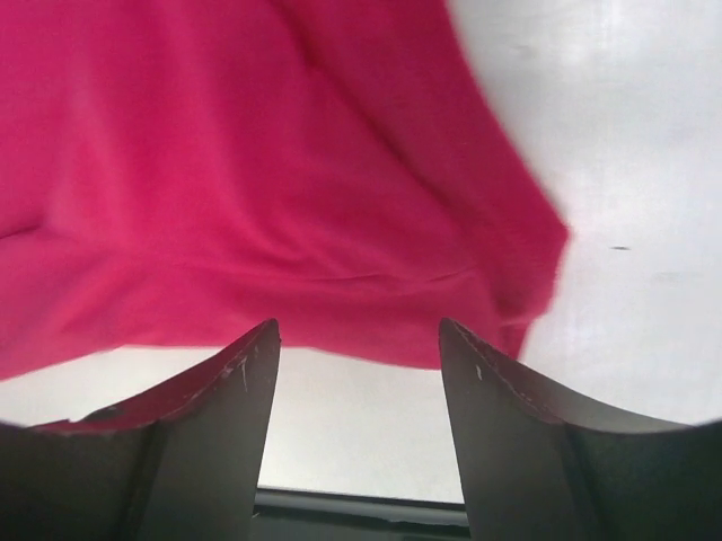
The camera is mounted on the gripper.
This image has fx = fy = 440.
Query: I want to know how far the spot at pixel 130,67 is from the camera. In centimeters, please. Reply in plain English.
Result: The depth of the spot at pixel 130,67 is 17.1 cm.
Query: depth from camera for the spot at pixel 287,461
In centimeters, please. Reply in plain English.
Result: The distance between the lens and the spot at pixel 287,461 is 31.5 cm.
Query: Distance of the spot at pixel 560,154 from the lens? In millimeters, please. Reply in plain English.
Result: In camera coordinates, the spot at pixel 560,154 has a depth of 179 mm.
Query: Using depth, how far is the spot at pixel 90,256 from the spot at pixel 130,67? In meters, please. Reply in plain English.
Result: The direct distance between the spot at pixel 90,256 and the spot at pixel 130,67 works out to 0.109 m.
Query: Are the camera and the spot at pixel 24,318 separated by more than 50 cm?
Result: no
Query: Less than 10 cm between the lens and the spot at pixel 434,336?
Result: no
